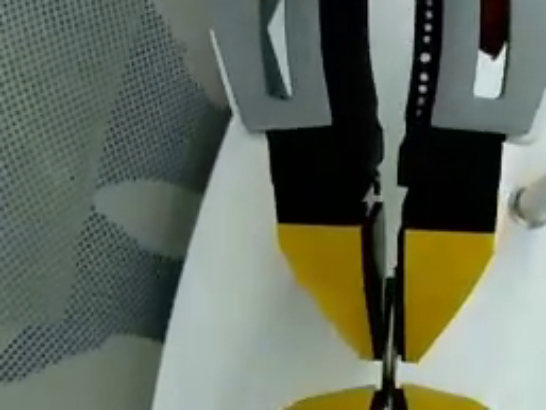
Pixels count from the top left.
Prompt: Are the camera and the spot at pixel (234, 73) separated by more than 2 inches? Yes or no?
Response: Yes

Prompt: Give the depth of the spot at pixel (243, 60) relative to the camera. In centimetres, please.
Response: I'd estimate 9.8 centimetres.

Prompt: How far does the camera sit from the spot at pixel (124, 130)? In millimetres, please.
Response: Close to 248 millimetres.

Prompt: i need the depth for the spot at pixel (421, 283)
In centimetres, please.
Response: Approximately 10.0 centimetres.

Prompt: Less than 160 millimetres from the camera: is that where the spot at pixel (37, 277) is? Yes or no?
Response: No

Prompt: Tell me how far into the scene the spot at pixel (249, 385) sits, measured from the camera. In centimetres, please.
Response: 22.9 centimetres.

